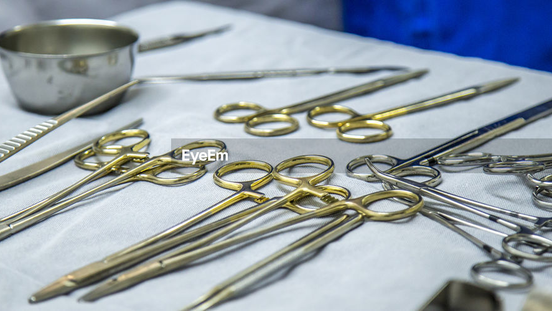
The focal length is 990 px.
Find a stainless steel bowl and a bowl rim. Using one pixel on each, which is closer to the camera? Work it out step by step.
Stainless steel bowl: at (66, 62), depth ≈ 58.2 cm
Bowl rim: at (65, 23), depth ≈ 65.6 cm
Compare the depths: 58.2 < 65.6
Answer: stainless steel bowl
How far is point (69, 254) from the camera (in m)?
0.458
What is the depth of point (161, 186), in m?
0.513
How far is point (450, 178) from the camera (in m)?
0.512
